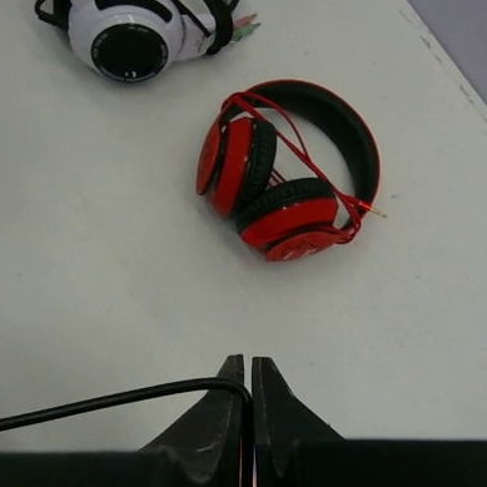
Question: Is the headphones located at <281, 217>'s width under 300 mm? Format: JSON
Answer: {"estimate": true}

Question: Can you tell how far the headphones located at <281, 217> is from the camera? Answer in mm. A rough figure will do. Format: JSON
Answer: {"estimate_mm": 388}

